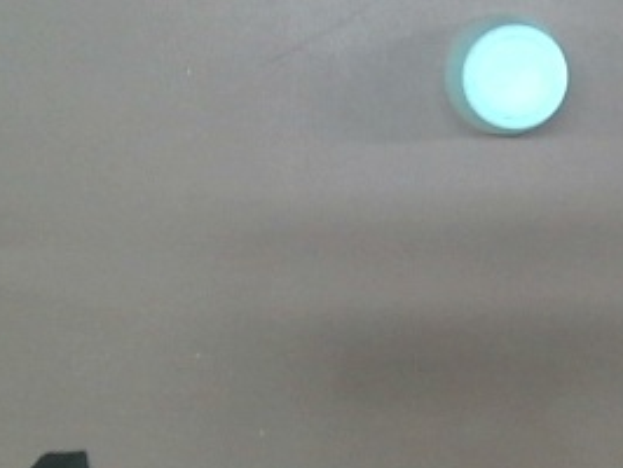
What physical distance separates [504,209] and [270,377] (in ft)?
0.609

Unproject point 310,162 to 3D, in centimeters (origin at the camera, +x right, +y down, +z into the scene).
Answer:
(0.1, -4.6, 57.3)

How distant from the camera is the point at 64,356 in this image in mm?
619

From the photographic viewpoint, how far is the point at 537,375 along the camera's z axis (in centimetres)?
57.8

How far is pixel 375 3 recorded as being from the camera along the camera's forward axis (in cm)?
54.9

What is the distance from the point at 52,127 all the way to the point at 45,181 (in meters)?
0.035

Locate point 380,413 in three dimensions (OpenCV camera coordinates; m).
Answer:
(0.046, 0.115, 0.597)

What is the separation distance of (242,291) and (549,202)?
0.203m

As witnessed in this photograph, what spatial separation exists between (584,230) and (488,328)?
0.087 meters

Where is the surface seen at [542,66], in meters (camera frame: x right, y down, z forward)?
(0.122, -0.088, 0.464)

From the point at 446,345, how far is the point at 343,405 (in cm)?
7.8

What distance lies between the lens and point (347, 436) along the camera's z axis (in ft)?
1.977

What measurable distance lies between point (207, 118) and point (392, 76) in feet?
0.390

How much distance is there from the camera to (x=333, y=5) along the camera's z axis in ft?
1.814

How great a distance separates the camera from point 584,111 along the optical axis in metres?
0.543

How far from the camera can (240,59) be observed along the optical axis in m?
0.567

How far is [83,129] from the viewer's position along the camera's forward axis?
0.589m

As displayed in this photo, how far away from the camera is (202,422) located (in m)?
0.614
